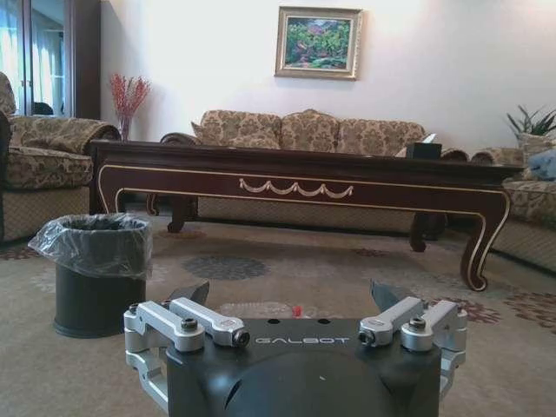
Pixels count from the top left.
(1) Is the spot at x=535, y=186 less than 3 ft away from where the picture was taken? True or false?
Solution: false
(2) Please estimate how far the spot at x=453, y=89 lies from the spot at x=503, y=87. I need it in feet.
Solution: 1.5
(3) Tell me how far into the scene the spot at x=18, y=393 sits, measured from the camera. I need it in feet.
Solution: 2.0
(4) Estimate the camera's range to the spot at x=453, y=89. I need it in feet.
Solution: 10.5
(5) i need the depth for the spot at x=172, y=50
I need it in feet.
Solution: 11.1
